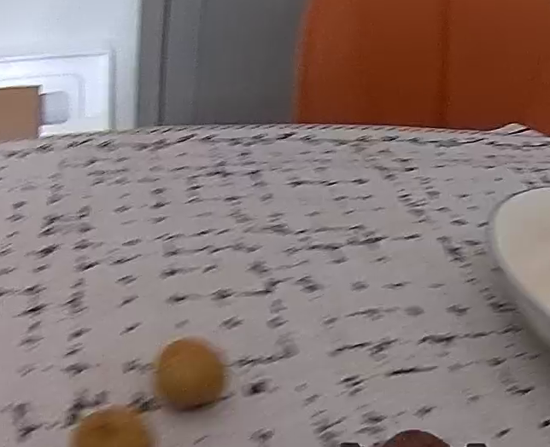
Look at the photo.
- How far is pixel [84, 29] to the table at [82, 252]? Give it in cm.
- distance from pixel [84, 29] to the table at [82, 252] is roughly 140.2 cm
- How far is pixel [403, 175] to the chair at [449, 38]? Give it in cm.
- distance from pixel [403, 175] to the chair at [449, 38] is roughly 47.2 cm
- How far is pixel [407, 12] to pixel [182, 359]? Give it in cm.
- distance from pixel [407, 12] to pixel [182, 359] is roughly 66.9 cm
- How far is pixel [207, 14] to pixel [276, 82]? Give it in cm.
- distance from pixel [207, 14] to pixel [276, 82] is roughly 27.4 cm
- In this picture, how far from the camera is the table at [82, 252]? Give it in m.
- From the lens, the table at [82, 252] is about 0.325 m away.
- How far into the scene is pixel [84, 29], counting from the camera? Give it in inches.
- The distance between the lens and pixel [84, 29] is 61.4 in.
